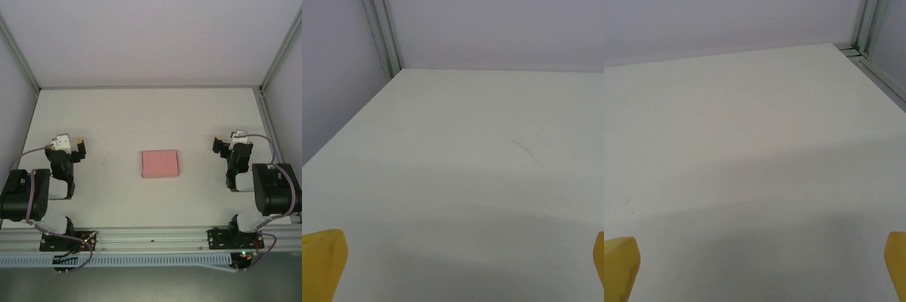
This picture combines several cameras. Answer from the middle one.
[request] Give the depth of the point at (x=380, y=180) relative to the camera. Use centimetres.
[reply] Approximately 25.4 centimetres.
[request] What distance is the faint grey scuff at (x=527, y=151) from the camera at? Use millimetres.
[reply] Approximately 261 millimetres.
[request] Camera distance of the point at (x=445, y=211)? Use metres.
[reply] Approximately 0.216 metres.
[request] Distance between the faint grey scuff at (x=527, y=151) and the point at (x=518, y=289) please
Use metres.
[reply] Approximately 0.141 metres.
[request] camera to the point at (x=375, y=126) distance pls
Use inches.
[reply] Approximately 13.1 inches.
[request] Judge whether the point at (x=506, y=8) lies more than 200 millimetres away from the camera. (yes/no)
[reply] Yes.
